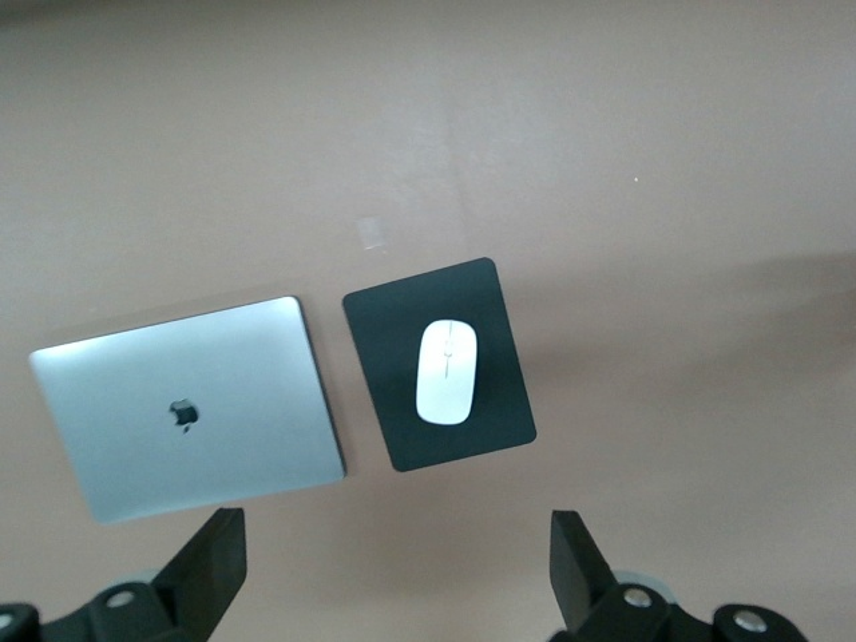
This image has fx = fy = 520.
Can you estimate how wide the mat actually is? roughly 16.3 cm
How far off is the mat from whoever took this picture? roughly 56.5 cm
